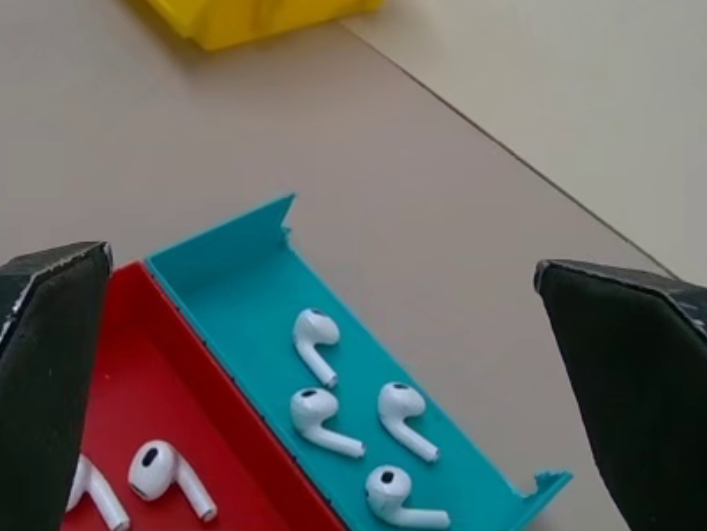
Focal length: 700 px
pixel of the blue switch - Can't see any blue switch
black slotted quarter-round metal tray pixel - No black slotted quarter-round metal tray in view
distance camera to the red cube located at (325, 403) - Not in this picture
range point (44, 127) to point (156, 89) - 6.0 cm
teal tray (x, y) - (238, 265)
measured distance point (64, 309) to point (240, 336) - 18.4 cm
